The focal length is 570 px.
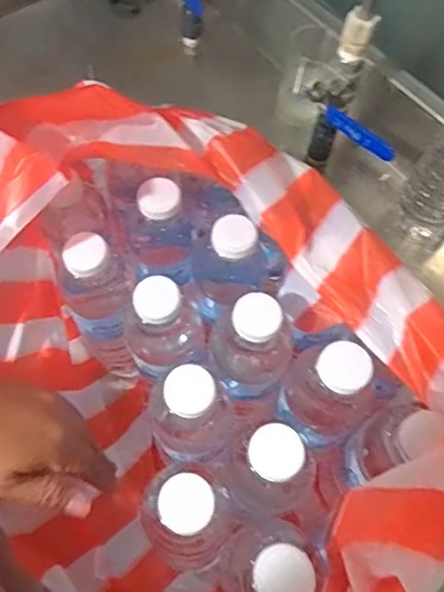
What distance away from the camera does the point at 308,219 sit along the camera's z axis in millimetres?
400

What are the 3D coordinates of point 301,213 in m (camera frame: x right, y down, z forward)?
(0.055, -0.059, 0.399)

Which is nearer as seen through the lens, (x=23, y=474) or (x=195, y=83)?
(x=23, y=474)

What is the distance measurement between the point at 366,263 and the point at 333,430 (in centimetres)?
12.1

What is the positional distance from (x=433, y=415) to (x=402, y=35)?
51.2 cm

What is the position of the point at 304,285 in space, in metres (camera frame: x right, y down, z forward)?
(0.057, -0.009, 0.409)

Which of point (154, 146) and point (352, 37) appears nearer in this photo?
point (154, 146)

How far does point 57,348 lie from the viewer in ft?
1.438

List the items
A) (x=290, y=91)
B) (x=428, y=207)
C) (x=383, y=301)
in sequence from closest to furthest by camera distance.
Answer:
(x=383, y=301) → (x=428, y=207) → (x=290, y=91)

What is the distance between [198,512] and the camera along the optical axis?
12.58 inches

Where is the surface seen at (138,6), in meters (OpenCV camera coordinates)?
(-0.120, -0.419, 0.782)

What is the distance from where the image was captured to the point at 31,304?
42.3 centimetres

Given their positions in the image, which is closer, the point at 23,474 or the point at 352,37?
the point at 23,474

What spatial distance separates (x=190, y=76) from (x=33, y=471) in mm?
635

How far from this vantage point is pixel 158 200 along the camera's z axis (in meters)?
0.405

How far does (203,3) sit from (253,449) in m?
0.597

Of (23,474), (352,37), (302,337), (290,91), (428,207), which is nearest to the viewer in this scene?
(23,474)

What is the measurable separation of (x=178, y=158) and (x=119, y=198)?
0.135 meters

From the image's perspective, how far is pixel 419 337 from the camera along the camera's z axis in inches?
13.84

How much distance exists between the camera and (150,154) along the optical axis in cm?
37.6

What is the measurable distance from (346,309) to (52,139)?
22.0cm

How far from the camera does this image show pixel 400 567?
0.287 m

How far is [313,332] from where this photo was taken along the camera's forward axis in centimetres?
41.3
